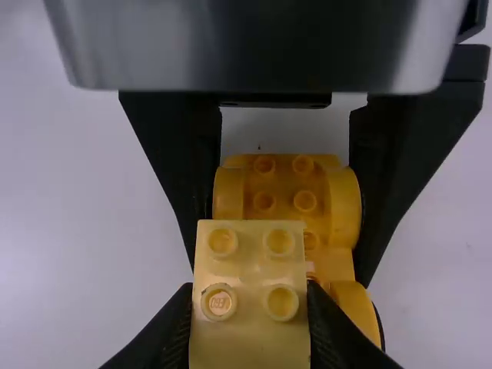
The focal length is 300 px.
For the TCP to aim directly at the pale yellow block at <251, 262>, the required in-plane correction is 0.1 centimeters to the right and 1.6 centimeters up.
